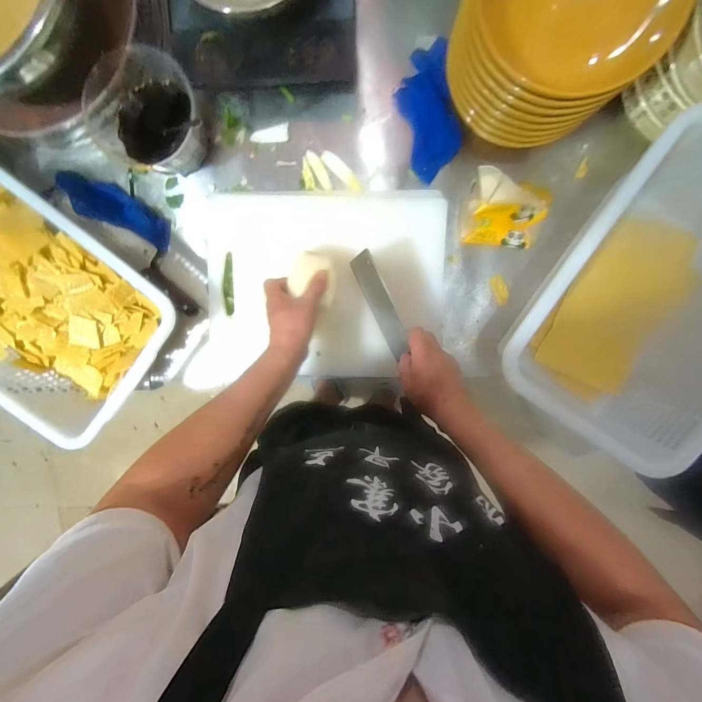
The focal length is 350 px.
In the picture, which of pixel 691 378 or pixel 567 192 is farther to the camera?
pixel 567 192

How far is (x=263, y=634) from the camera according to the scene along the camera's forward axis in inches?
6.75

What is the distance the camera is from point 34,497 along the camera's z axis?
1.494 metres

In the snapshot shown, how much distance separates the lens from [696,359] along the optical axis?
1.746ft

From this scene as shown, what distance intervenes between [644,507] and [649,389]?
2.239 ft

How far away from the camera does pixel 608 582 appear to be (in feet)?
0.988

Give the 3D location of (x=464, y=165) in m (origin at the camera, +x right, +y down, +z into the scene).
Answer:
(0.185, -0.301, 0.569)

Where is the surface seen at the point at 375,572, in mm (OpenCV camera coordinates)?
(15, 135, 213)

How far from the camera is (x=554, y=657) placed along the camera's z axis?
0.189 meters

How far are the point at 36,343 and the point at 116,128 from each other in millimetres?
372

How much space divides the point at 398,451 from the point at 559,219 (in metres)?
0.517

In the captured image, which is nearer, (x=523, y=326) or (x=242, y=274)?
(x=523, y=326)

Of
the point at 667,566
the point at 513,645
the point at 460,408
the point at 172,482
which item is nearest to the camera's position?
the point at 513,645

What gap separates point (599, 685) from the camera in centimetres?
18.0

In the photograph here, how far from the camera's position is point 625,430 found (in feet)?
1.828

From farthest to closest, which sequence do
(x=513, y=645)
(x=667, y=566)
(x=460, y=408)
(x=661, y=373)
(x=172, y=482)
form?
(x=667, y=566)
(x=661, y=373)
(x=460, y=408)
(x=172, y=482)
(x=513, y=645)

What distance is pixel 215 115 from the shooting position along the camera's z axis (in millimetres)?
582

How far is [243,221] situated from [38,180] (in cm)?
36.1

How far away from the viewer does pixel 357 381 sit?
4.685 feet

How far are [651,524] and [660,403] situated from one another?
70.5 cm

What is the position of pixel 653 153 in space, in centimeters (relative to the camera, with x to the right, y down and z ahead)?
(37.6, -24.6, 43.5)

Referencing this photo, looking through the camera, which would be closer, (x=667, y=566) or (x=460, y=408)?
(x=460, y=408)

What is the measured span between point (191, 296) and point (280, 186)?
247mm
